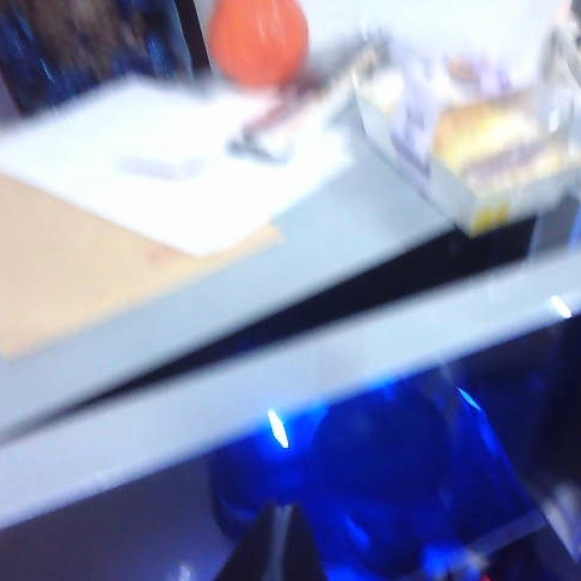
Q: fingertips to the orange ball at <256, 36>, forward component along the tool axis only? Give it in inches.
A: Estimated 14.5 inches.
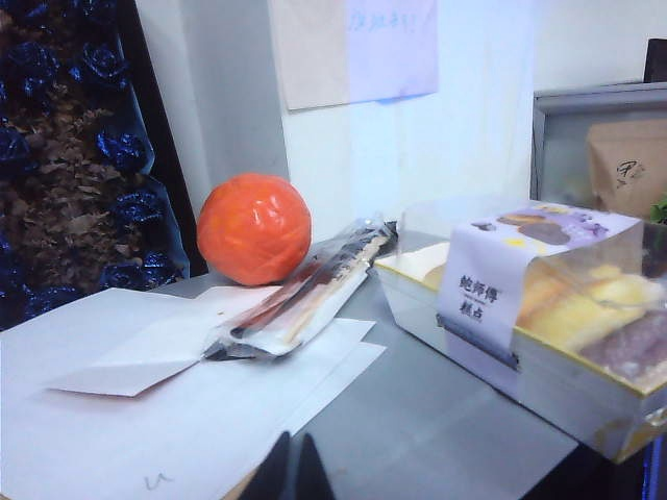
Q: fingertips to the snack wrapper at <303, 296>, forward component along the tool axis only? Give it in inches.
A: Estimated 6.5 inches.
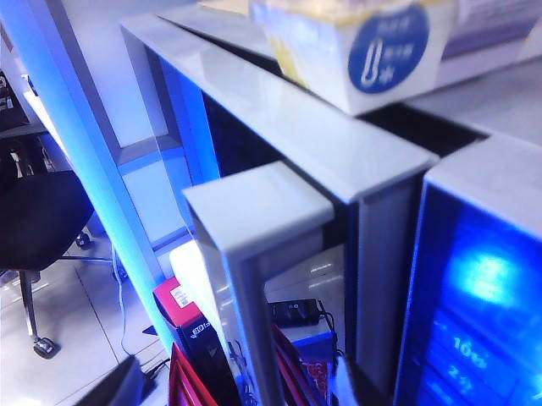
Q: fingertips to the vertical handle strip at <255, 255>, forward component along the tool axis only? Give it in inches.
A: Estimated 0.9 inches.
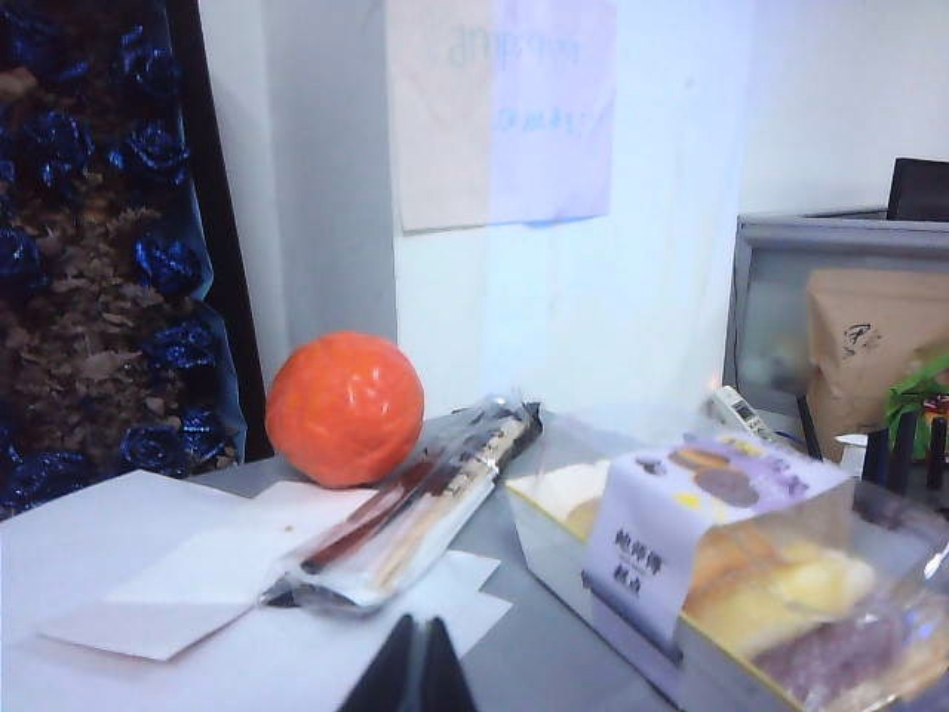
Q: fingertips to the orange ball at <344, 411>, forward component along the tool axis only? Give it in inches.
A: Estimated 7.5 inches.
